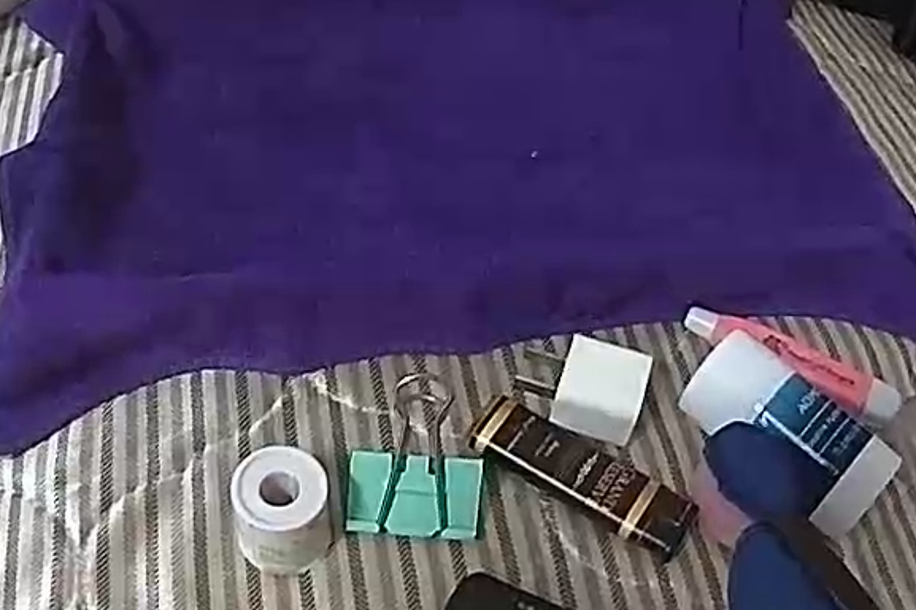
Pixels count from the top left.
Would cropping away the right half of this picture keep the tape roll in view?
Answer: yes
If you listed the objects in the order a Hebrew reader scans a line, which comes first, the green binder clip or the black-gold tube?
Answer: the black-gold tube
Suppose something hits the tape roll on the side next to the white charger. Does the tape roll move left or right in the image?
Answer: left
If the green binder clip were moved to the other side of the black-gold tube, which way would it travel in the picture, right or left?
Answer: right
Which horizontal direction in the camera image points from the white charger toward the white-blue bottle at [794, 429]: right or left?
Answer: right
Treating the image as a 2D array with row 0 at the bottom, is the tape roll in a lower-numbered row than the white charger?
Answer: yes
